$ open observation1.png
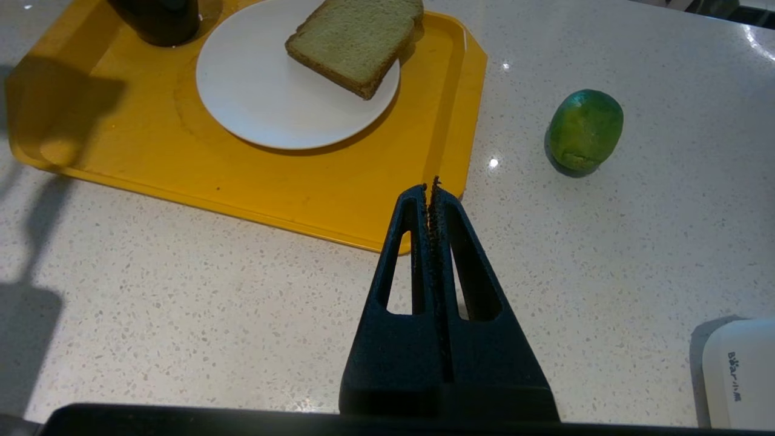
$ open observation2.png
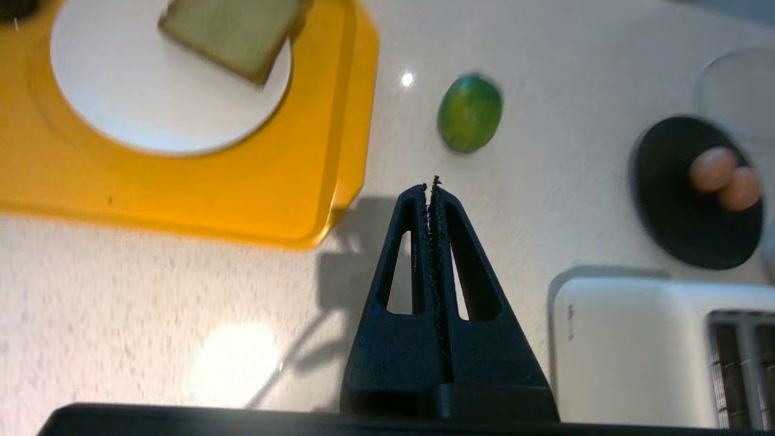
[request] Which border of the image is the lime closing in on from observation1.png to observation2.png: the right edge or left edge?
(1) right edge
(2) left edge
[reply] 2
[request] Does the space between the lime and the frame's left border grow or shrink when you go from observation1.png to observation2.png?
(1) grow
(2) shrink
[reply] 2
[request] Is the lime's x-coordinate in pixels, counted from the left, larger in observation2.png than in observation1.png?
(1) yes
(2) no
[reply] 2
